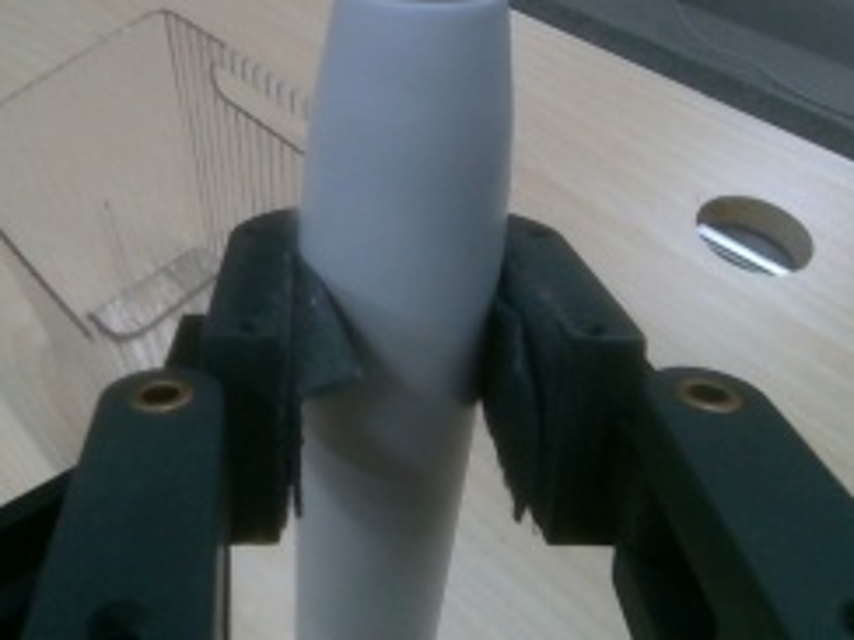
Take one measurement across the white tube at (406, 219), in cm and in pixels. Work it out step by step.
True span ≈ 2.3 cm
Endpoints: (301, 213), (500, 226)
Span in pixels = √((500 - 301)² + (226 - 213)²) = 199 px
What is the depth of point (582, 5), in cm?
166.7
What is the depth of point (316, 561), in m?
0.12
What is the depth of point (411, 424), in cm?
9.3
